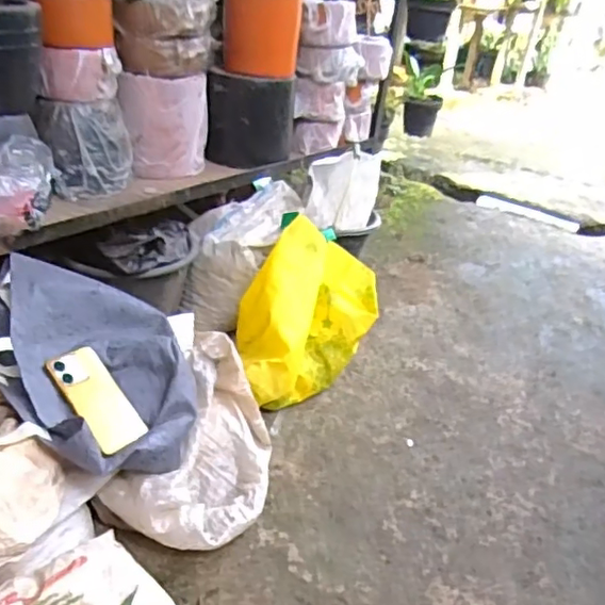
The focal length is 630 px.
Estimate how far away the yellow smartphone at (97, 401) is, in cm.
91.0
